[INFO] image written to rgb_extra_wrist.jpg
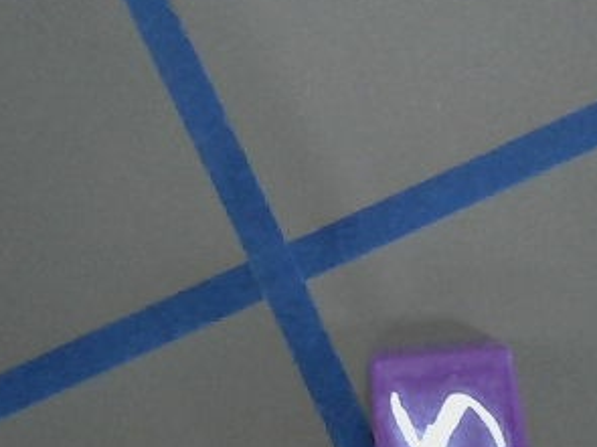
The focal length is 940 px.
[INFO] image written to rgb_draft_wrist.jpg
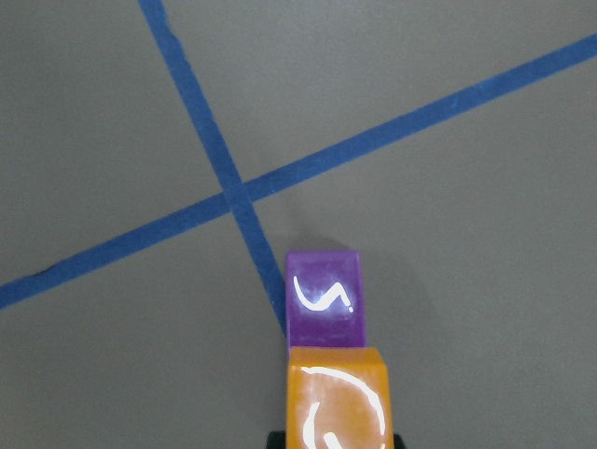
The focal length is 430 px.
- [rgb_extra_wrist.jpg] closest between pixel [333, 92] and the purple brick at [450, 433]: purple brick at [450, 433]
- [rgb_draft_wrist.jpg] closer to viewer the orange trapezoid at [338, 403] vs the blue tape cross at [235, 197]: orange trapezoid
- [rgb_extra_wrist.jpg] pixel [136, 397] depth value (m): 0.225
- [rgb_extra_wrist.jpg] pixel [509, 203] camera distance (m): 0.219
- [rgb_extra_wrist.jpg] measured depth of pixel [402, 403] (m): 0.196
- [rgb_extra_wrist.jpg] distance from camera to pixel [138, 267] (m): 0.226
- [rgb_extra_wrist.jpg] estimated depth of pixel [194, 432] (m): 0.224
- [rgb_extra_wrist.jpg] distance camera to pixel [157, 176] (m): 0.226
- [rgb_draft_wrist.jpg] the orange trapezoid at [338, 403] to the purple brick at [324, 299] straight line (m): 0.048
